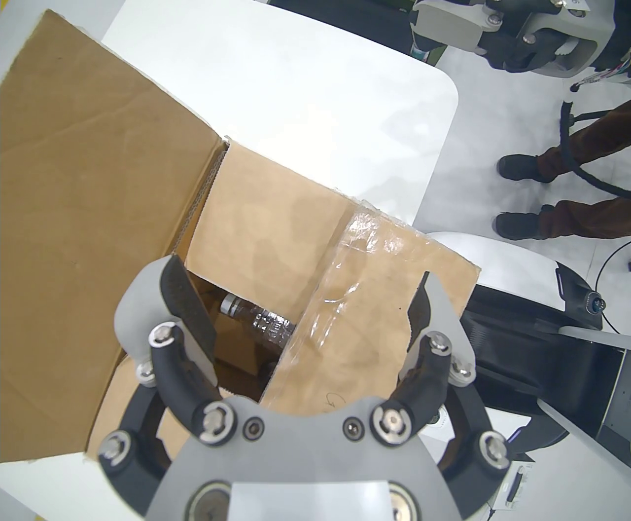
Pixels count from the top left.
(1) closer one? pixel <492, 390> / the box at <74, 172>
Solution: The box at <74, 172>
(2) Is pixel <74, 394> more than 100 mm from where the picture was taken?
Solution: Yes
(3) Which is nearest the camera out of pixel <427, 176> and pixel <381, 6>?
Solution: Pixel <427, 176>
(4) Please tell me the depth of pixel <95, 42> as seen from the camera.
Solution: Approximately 123 mm
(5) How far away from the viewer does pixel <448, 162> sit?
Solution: Approximately 962 mm
